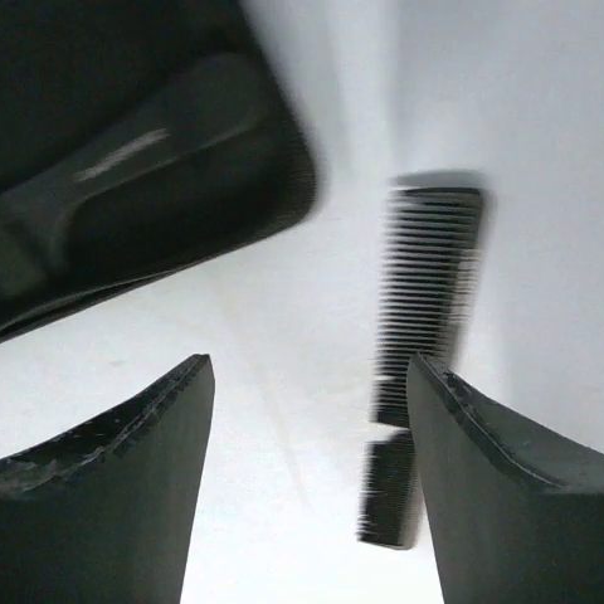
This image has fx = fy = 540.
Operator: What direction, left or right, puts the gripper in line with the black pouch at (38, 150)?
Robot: Aligning the TCP with the black pouch at (38, 150) requires a shift to the left.
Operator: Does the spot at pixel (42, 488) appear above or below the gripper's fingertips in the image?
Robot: In the image, the spot at pixel (42, 488) is below the gripper's fingertips.
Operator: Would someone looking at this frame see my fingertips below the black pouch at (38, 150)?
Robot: Yes.
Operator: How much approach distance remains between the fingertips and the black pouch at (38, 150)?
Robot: Along where the gripper points, the separation between its tips and the black pouch at (38, 150) is 5.7 cm.
